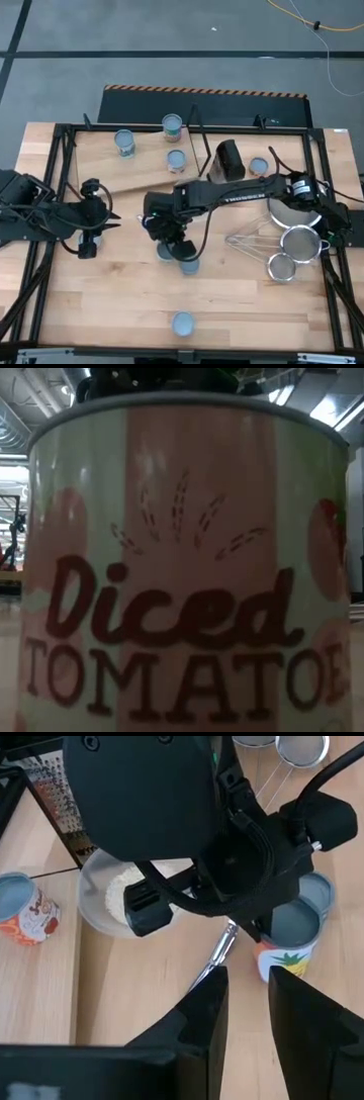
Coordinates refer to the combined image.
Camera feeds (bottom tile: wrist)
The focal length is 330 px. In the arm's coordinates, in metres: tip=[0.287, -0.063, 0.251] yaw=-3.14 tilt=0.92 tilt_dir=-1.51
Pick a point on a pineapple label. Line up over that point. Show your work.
Pineapple label: pixel (293, 960)
Where the gripper would land: (247, 1079)
Offset right in the image ≈ 0.047 m
Offset up in the image ≈ 0.091 m
Image right, in the arm's axes = (cos(yaw), sin(yaw)) = (cos(-3.14), sin(-3.14)) = (-1.000, -0.002)
Image up, in the arm's axes = (-sin(yaw), cos(yaw)) = (0.002, -1.000)
Move = offset right * image right + offset up * image up = 0.047 * (-1.000, -0.002) + 0.091 * (0.002, -1.000) = (-0.047, -0.091) m
Target = tip + move = (0.287, -0.063) + (-0.047, -0.091) = (0.240, -0.154) m
Length of the move = sqrt((-0.047)^2 + (-0.091)^2) = 0.102 m
Lined up before the move (within 0.02 m)? 0.102 >= 0.02, so no
